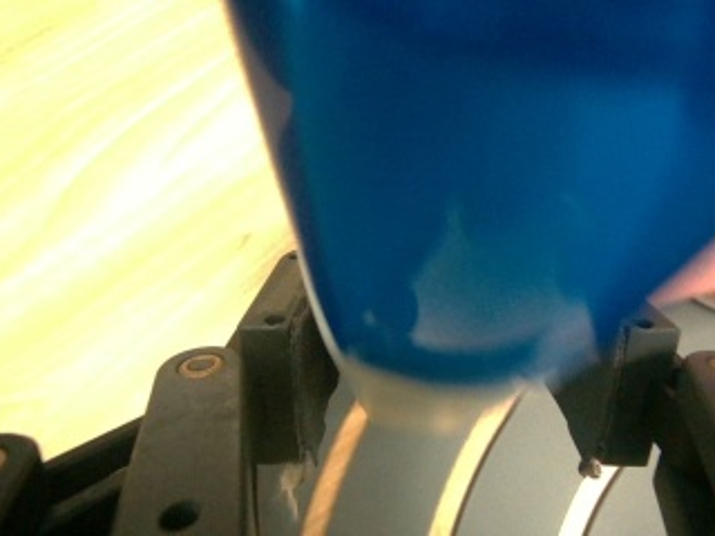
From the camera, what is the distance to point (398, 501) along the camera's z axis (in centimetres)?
16.0

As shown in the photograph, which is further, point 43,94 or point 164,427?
point 43,94

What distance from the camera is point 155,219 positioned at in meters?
0.192

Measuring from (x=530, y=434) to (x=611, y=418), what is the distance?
0.093m

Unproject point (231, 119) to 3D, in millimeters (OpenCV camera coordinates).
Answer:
(-51, -61, 203)

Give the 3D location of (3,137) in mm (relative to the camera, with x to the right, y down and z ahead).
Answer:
(-142, -53, 205)

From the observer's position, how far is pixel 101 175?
0.651 feet

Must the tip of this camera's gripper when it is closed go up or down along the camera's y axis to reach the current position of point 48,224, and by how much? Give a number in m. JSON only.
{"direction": "up", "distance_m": 0.024}

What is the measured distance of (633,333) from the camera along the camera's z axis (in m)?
0.074

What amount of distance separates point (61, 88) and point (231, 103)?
7.2 cm

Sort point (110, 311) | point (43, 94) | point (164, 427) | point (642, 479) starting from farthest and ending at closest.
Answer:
point (43, 94) → point (110, 311) → point (642, 479) → point (164, 427)

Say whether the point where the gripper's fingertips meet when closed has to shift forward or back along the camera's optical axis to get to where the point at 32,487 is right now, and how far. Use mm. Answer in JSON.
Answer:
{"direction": "back", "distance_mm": 54}

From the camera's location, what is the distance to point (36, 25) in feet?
0.720

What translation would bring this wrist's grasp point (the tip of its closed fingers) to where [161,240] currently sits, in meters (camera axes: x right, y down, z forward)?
(-0.091, -0.018, 0.077)

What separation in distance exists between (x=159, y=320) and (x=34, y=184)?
0.255 feet

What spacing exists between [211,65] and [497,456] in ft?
0.630

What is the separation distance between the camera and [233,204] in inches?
7.57

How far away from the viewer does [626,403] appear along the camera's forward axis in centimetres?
7.6

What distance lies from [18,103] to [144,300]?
0.104 meters

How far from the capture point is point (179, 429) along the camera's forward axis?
0.199ft

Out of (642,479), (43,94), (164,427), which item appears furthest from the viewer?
(43,94)

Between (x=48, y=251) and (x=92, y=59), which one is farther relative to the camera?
(x=92, y=59)

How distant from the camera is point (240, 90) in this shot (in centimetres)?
20.6

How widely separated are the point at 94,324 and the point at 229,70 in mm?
115

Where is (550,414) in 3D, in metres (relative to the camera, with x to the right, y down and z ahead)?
(0.068, 0.051, 0.165)

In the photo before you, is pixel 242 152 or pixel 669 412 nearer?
pixel 669 412

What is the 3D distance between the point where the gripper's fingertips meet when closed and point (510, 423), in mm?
78
